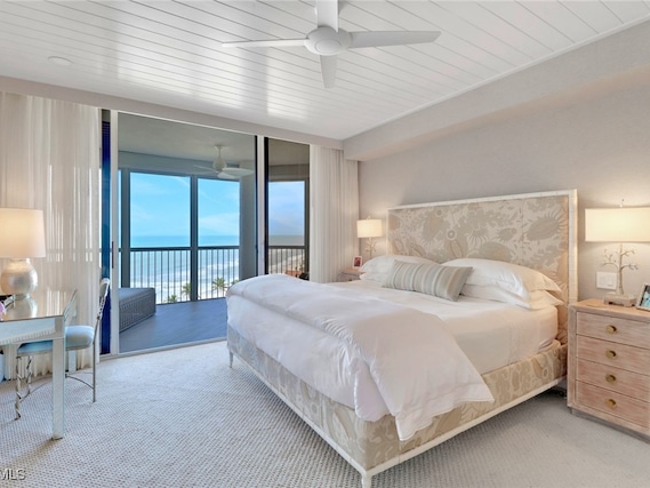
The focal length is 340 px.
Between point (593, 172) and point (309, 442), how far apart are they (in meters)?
2.81

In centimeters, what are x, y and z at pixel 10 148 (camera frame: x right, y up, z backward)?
(-265, 81, -274)

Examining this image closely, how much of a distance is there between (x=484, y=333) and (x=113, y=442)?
2.31 metres

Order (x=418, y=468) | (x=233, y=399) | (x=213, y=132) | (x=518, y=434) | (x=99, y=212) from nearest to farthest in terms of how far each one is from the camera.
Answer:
(x=418, y=468) → (x=518, y=434) → (x=233, y=399) → (x=99, y=212) → (x=213, y=132)

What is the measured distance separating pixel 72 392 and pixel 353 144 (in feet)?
12.9

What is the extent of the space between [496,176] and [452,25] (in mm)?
1552

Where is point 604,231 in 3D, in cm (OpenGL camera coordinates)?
(185, 8, -232)

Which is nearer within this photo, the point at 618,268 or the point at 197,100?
the point at 618,268

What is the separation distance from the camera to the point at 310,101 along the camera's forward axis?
3.31 meters

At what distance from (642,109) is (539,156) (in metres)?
0.67

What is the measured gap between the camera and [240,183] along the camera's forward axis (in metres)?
4.45

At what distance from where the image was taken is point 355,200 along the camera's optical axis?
492 cm

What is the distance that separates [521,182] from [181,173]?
12.9 ft

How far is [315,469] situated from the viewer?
1.79 metres

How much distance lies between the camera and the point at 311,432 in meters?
2.13

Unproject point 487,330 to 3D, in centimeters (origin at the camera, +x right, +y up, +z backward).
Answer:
(97, -52, -208)

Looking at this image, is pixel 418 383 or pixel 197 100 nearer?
pixel 418 383

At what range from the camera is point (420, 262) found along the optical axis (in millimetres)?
3478

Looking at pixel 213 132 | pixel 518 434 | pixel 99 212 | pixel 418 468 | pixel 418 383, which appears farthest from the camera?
pixel 213 132

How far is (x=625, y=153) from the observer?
8.17 ft

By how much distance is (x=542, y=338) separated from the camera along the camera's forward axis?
2463mm

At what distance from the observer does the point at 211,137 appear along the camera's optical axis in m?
4.23

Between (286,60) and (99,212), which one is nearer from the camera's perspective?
(286,60)
